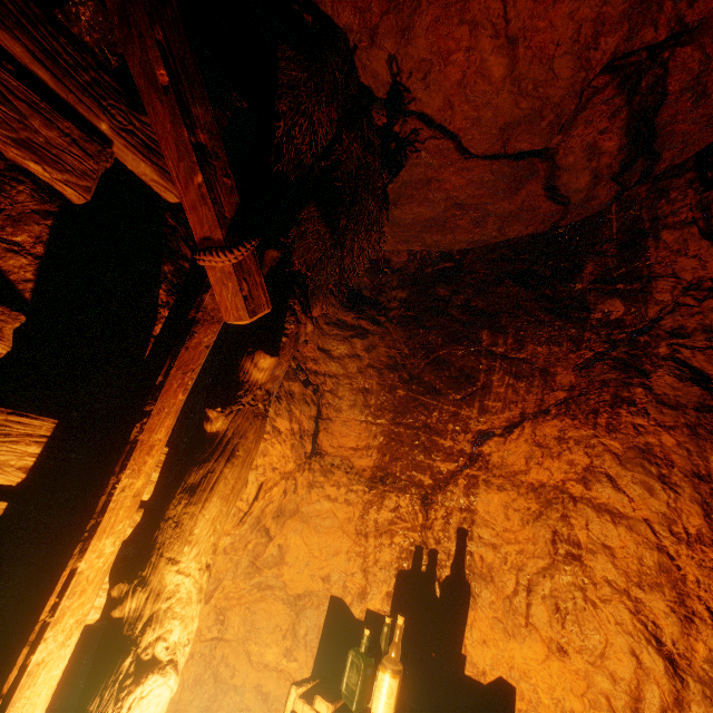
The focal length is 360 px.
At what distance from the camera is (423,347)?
3.43 m

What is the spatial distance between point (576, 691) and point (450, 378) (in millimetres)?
2060

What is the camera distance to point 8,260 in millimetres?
1409

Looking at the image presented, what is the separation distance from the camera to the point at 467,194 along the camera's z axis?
297cm

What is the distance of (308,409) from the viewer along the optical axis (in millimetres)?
3027

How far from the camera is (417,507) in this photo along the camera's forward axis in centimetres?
279

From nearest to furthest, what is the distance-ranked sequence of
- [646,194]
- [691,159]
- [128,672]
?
1. [128,672]
2. [691,159]
3. [646,194]

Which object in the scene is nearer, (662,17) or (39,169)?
(39,169)

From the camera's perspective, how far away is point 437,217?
3.27 metres

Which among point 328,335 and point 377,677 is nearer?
point 377,677

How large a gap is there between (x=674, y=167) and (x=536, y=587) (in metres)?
2.82

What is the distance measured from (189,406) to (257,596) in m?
1.93

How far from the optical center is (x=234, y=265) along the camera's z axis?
4.98 ft

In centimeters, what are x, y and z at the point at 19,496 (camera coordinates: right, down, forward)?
(-126, 52, 133)

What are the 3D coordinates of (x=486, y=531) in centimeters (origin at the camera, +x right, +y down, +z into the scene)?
(93, 125, 254)

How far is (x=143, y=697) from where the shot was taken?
1331 mm

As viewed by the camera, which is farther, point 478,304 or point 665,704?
point 478,304

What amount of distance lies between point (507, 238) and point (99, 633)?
4113mm

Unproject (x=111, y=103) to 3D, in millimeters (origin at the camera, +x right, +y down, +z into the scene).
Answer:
(-964, -999, 1405)

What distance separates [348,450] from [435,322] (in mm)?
1461

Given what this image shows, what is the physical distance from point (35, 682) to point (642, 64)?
371 centimetres

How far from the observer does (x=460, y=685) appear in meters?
2.28

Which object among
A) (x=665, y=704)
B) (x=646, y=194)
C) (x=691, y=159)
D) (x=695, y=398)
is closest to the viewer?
(x=665, y=704)
